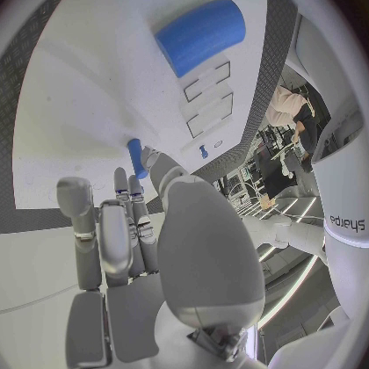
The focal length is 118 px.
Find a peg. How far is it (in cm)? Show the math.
Pixel: (136, 157)
Edges: (133, 139), (142, 178)
Size in the image = sqrt((142 - 133)^2 + (178 - 139)^2) = 40 px
Actual size: about 4.6 cm
Distance from the camera = focal length * actual size / size in the image = 118 * 4.6 / 40 = 13.6 cm
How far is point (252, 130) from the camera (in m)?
0.27
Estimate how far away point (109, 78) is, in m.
0.07
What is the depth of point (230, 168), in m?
0.57
